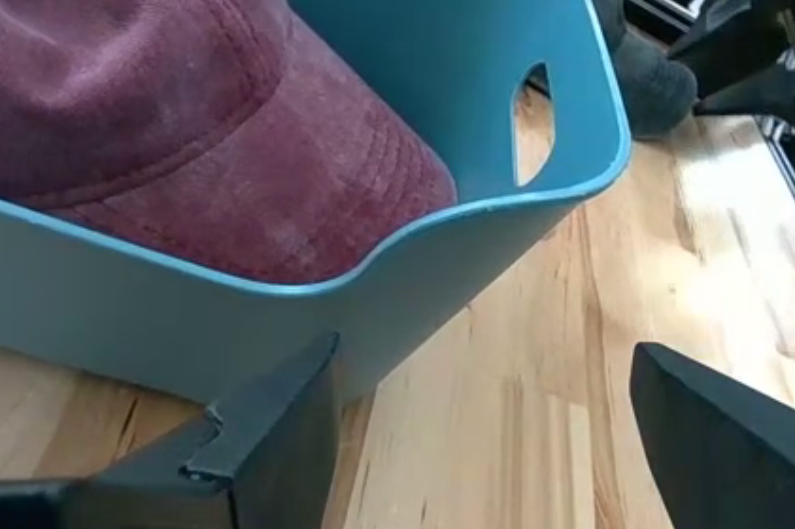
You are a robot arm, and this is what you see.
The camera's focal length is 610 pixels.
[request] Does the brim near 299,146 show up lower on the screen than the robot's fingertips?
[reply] no
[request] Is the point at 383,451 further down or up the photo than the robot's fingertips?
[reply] down
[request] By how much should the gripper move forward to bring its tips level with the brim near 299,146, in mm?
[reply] 76
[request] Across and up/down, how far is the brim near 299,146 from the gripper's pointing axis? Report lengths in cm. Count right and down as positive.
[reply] [-5.4, -2.8]
